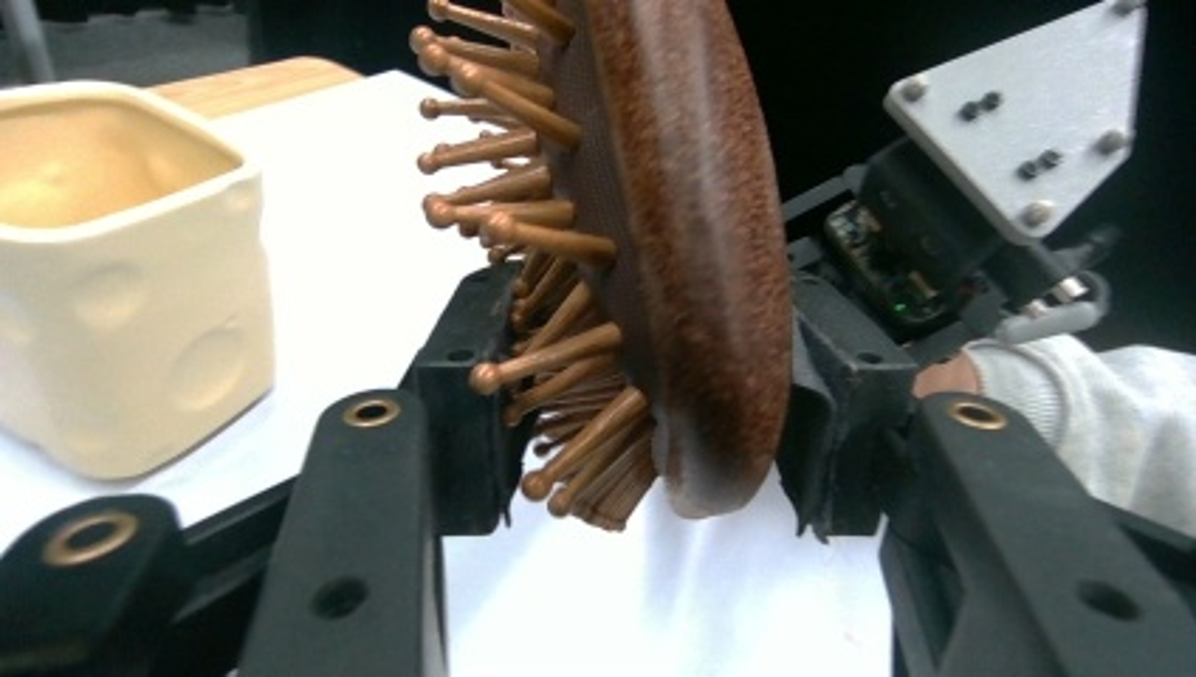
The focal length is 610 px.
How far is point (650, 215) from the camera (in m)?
0.067
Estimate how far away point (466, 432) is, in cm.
8.2
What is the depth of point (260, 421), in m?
0.259
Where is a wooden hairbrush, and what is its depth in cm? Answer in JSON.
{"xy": [630, 204], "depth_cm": 6.9}
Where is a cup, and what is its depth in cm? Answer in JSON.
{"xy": [133, 286], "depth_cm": 17.7}
